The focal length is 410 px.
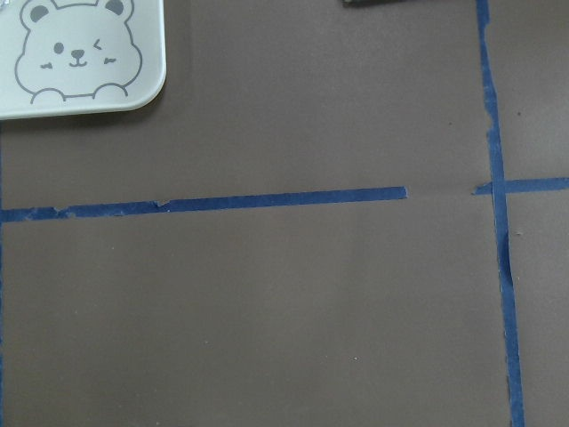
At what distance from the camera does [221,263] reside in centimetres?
32.0

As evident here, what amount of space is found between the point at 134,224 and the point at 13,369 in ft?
0.476

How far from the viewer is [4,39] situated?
33.4 centimetres

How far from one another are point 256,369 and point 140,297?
0.347 ft

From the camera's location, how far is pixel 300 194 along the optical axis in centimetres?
32.3

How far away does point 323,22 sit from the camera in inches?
13.10

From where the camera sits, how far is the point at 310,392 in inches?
12.30

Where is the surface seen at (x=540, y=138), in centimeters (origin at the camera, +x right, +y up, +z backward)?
(20.1, 5.8, -32.4)

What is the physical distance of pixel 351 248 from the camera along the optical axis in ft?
1.049

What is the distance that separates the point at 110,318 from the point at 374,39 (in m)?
0.303

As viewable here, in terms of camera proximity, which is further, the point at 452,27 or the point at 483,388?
the point at 452,27

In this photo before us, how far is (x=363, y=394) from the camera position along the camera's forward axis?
0.312m

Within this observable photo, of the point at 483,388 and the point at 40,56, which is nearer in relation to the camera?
the point at 483,388

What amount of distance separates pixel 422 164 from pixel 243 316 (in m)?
0.184

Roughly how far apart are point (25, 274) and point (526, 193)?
1.304 ft

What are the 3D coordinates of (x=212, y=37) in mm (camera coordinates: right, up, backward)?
(-60, 141, -333)

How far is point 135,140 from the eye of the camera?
328 mm

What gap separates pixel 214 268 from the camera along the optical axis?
1.051ft

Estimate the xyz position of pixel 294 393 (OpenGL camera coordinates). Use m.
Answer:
(0.007, -0.138, -0.313)

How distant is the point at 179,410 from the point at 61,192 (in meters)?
0.193
